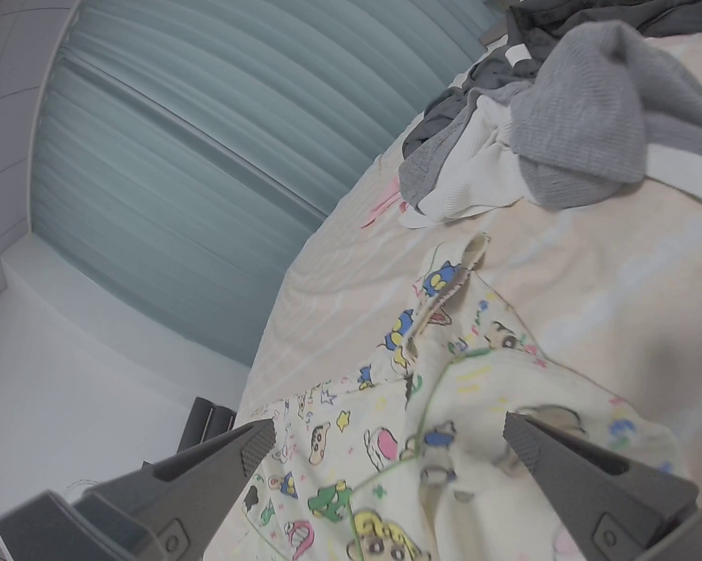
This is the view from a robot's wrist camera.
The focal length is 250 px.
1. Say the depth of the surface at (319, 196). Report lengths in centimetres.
Looks like 136.9 centimetres.
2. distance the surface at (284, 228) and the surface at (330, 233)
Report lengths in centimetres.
Straight line: 69.7 centimetres.
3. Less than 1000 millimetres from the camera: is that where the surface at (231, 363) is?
no
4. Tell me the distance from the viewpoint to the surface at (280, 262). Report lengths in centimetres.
162.0 centimetres.
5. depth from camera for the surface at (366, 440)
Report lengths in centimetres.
Approximately 19.4 centimetres.
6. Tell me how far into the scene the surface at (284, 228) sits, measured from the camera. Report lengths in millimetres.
Its depth is about 1482 millimetres.
